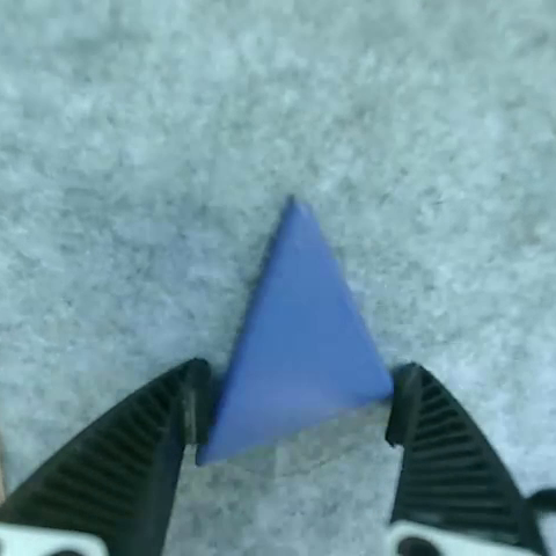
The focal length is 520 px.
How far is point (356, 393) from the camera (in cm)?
10.8
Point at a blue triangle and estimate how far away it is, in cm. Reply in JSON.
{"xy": [305, 364], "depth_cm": 10.6}
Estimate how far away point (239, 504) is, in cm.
13.3
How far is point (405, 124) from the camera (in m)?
0.097
